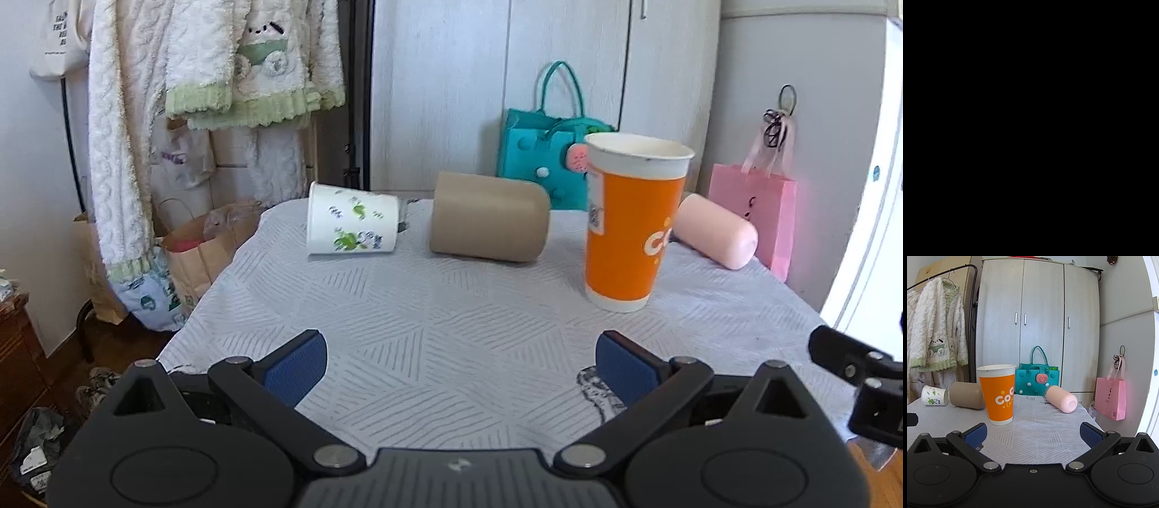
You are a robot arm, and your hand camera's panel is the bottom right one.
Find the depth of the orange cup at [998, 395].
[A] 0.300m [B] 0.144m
A
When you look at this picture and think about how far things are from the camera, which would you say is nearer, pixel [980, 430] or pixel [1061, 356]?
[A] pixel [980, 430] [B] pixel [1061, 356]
A
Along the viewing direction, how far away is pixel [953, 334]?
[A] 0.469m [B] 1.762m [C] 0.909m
C
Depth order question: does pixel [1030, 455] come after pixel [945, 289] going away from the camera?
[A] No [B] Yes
A
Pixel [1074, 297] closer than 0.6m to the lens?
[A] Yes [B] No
B
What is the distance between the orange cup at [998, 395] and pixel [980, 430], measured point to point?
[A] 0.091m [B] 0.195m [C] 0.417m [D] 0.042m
B
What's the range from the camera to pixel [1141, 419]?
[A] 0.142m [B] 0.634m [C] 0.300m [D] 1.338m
B
